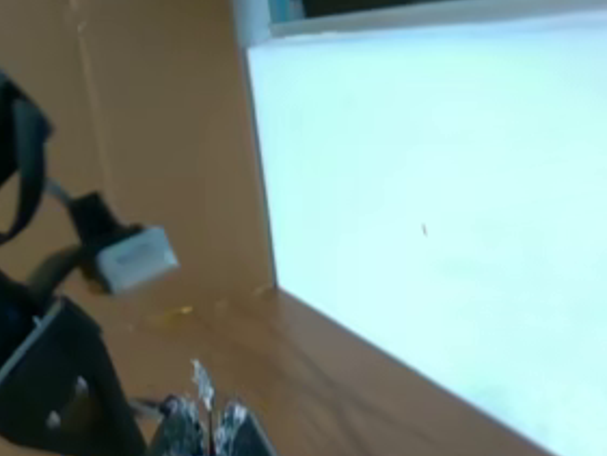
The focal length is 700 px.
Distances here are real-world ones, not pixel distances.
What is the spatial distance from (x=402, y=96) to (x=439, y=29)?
81 millimetres

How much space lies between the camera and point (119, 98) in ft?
2.90

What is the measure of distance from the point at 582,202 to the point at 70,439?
39.8 centimetres

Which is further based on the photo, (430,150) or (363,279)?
(363,279)

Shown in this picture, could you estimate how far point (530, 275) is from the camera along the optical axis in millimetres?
610

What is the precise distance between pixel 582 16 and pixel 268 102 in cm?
49.4

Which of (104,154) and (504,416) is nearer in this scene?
(504,416)

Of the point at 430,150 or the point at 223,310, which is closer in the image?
the point at 430,150

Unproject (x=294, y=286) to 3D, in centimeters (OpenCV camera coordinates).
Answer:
(-1.6, 8.3, 101.4)

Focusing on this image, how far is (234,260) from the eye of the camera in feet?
3.32

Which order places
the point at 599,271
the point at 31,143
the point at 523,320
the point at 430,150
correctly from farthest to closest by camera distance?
1. the point at 430,150
2. the point at 523,320
3. the point at 599,271
4. the point at 31,143

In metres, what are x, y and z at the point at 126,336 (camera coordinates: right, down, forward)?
(-0.243, 0.148, 0.936)

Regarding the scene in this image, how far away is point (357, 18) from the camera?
2.553 ft

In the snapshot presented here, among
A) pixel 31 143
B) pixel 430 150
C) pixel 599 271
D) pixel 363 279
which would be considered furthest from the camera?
pixel 363 279

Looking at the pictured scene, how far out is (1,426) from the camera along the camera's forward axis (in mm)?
302

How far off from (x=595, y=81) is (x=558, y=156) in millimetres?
65

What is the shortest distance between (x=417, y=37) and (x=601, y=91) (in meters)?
0.20

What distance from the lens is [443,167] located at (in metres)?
0.67

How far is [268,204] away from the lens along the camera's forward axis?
101.8 cm

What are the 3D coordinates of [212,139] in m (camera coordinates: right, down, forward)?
(-0.127, -0.122, 0.957)

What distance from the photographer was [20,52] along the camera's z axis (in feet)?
2.67

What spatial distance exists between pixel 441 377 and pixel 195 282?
38.4 centimetres

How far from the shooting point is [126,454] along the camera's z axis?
36.5cm
